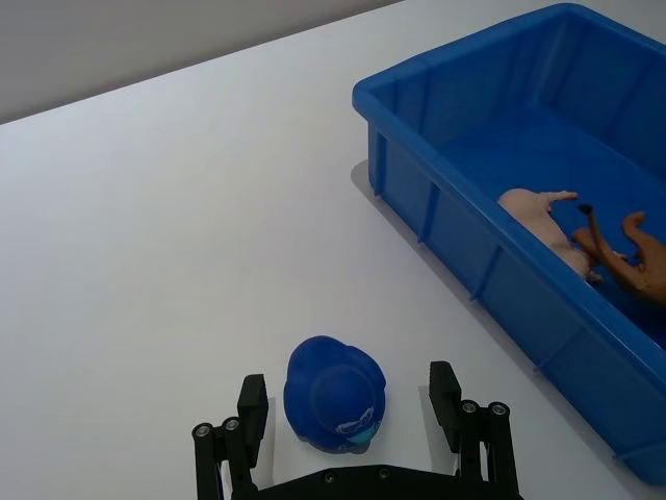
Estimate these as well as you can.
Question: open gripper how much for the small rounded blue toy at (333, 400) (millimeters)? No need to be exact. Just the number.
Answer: 44

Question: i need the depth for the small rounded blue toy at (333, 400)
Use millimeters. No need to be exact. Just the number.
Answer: 160

